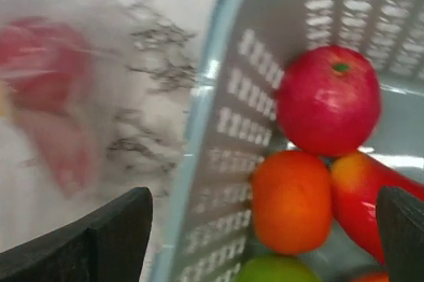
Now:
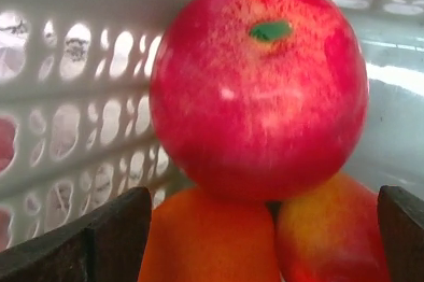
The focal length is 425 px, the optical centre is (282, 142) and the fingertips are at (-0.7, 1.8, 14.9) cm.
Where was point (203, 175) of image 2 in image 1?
[300, 133]
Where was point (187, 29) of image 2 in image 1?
[303, 64]
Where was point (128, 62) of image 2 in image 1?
[272, 78]
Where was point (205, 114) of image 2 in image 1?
[307, 100]
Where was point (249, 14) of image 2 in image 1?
[332, 59]
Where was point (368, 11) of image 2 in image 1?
[383, 71]
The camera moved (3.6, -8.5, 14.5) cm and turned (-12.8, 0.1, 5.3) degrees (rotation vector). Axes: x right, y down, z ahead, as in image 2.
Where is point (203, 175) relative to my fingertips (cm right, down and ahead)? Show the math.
In image 1: (300, 133)
Lens distortion: small
Without the rotation = (300, 133) rotated by (12.8, -0.1, -5.3) degrees = (294, 34)
Disparity in y = 34 − 175 = -141 px
Pixels from centre = 34 − 142 = -108 px
Depth = (focal length × move down − pixels from centre × move ahead) / disparity = (425 × (-8.5) − (-108) × 14.5) / (-141) = (-3612.5 − (-1566)) / (-141) = -2046.5 / (-141) = 14.5 cm
Right of the camera = (x − centre x) × depth / focal length = (203 − 282) × 14.5 / 425 = -2.7 cm
Down from the camera = (y − centre y) × depth / focal length = (175 − 142) × 14.5 / 425 = 1.1 cm
Offset = (right, down, depth) − fingertips = (-2.7, 1.1, 14.5) − (-0.7, 1.8, 14.9) = (-2.0, -0.7, -0.4) cm
Is that point where the fingertips would close? maybe
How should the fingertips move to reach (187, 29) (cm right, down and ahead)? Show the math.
In image 1: (303, 64)
Lens distortion: small
Without the rotation = (303, 64) rotated by (12.8, -0.1, -5.3) degrees = (291, -42)
Disparity in x = 291 − 187 = 104 px
Pixels from centre = 291 − 282 = 9 px
Depth = (focal length × move right − pixels from centre × move ahead) / disparity = (425 × 3.6 − 9 × 14.5) / 104 = (1530 − 130.5) / 104 = 1399.5 / 104 = 13.5 cm
Right of the camera = (x − centre x) × depth / focal length = (187 − 282) × 13.5 / 425 = -3.0 cm
Down from the camera = (y − centre y) × depth / focal length = (29 − 142) × 13.5 / 425 = -3.6 cm
Offset = (right, down, depth) − fingertips = (-3.0, -3.6, 13.5) − (-0.7, 1.8, 14.9) = (-2.3, -5.4, -1.4) cm
Is that point where the fingertips would close? no
